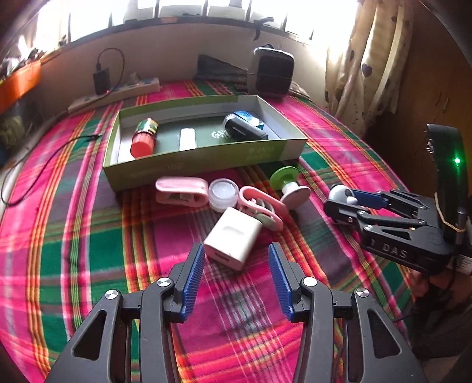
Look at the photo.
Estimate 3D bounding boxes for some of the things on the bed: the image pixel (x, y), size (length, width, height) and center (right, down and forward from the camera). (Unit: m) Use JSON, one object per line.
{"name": "pink plastic clip", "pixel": [190, 191], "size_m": [0.048, 0.018, 0.024], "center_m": [-0.049, 0.001, 0.159]}
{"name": "green and pink suction holder", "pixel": [284, 179], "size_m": [0.036, 0.028, 0.029], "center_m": [0.051, -0.001, 0.177]}

